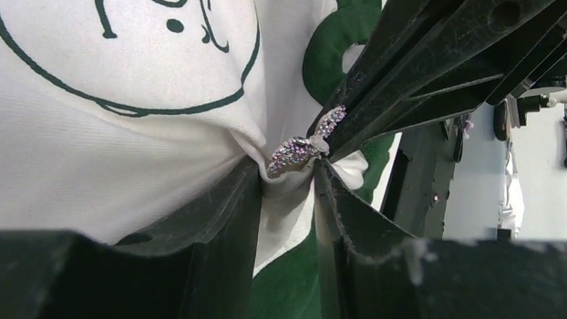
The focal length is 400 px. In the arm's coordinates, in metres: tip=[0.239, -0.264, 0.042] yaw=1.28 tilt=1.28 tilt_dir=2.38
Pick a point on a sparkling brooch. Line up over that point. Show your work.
Sparkling brooch: pixel (304, 148)
Where the gripper would land: (229, 164)
Error right in the image ≈ 0.006 m
Error up in the image ≈ 0.007 m
Image right, in the arm's axes = (cos(yaw), sin(yaw)) = (cos(1.28), sin(1.28)) = (0.287, 0.958)
Image up, in the arm's axes = (-sin(yaw), cos(yaw)) = (-0.958, 0.287)
Move = error right × image right + error up × image up = 0.006 × (0.287, 0.958) + 0.007 × (-0.958, 0.287) = (-0.005, 0.008) m
Target = tip + move = (0.239, -0.264) + (-0.005, 0.008) = (0.234, -0.256) m
Length of the move = √((-0.005)² + 0.008²) = 0.009 m
Lined up already (within 0.02 m)? 0.009 < 0.02, so yes
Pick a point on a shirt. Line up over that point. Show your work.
Shirt: pixel (53, 78)
Where the gripper would land: (229, 164)
Error right in the image ≈ -0.070 m
Error up in the image ≈ 0.023 m
Image right, in the arm's axes = (cos(yaw), sin(yaw)) = (cos(1.28), sin(1.28)) = (0.287, 0.958)
Image up, in the arm's axes = (-sin(yaw), cos(yaw)) = (-0.958, 0.287)
Move = error right × image right + error up × image up = -0.070 × (0.287, 0.958) + 0.023 × (-0.958, 0.287) = (-0.042, -0.060) m
Target = tip + move = (0.239, -0.264) + (-0.042, -0.060) = (0.197, -0.324) m
Length of the move = √((-0.042)² + (-0.060)²) = 0.073 m
Lined up already (within 0.02 m)? 0.073 ≥ 0.02, so no
